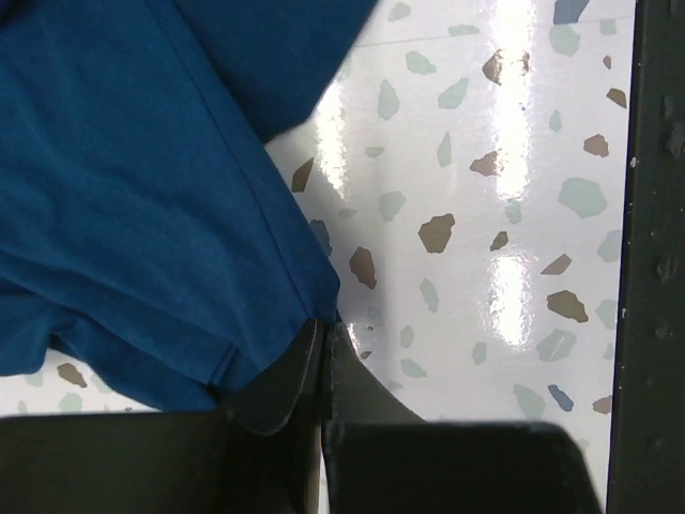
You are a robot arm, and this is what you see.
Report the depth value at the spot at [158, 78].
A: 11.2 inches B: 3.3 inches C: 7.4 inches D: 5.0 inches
C
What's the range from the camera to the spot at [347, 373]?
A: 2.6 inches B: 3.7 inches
B
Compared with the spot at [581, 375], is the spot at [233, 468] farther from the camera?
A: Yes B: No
B
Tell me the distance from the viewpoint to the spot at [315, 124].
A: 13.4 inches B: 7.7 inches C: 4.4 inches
B
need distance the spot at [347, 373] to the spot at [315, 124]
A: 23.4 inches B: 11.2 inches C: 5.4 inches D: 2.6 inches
C
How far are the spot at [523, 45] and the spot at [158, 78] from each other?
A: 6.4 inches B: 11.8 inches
A
